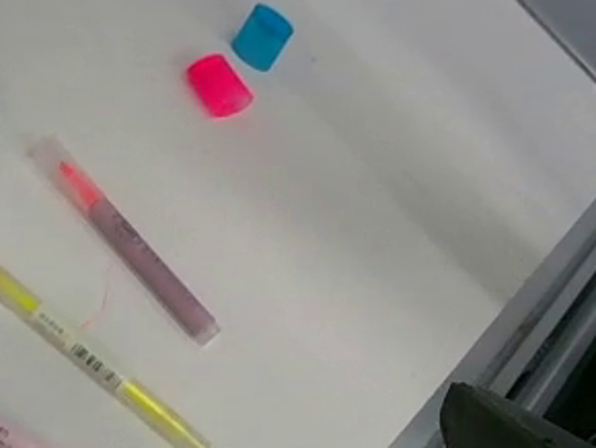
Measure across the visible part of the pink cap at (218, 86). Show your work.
Real size ≈ 3.5 cm
Endpoints: (198, 60), (238, 112)
Apparent size = √((238 − 198)² + (112 − 60)²) = 66 px
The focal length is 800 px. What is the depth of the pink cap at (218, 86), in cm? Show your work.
Distance = focal length × real size ÷ apparent size = 800 × 3.5 ÷ 66 = 42.4 cm
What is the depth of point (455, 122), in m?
0.523
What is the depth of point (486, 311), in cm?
45.5
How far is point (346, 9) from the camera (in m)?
0.529
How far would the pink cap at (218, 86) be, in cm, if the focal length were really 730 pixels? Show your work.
Distance = focal length × real size ÷ apparent size = 730 × 3.5 ÷ 66 = 38.7 cm
